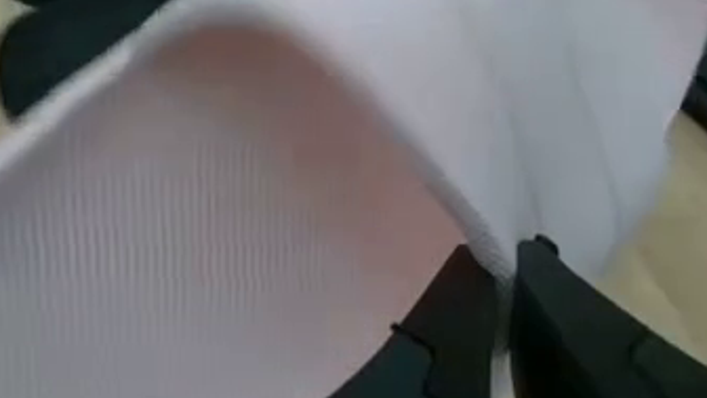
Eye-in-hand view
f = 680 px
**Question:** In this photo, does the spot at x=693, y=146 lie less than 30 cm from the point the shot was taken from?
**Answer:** no

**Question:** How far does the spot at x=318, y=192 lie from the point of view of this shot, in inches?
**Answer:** 5.4 in

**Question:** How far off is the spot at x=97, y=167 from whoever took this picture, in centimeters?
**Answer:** 13.2 cm

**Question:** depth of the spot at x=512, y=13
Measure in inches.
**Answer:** 4.7 in

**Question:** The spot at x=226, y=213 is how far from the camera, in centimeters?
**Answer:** 14.1 cm

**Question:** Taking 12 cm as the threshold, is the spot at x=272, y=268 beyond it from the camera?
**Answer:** yes

